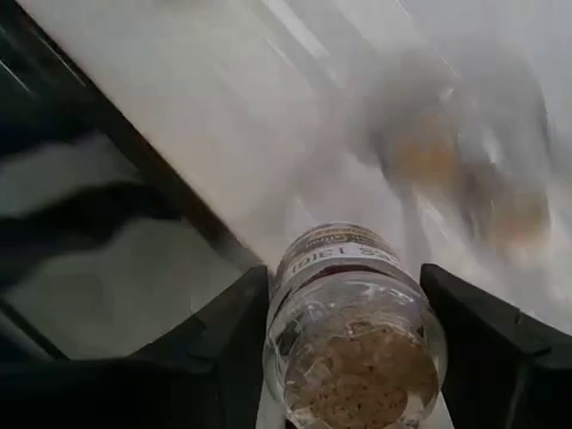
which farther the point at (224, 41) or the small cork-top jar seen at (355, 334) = point at (224, 41)
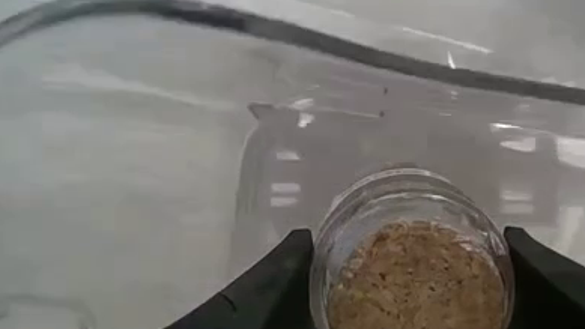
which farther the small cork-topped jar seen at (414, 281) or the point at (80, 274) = point at (80, 274)
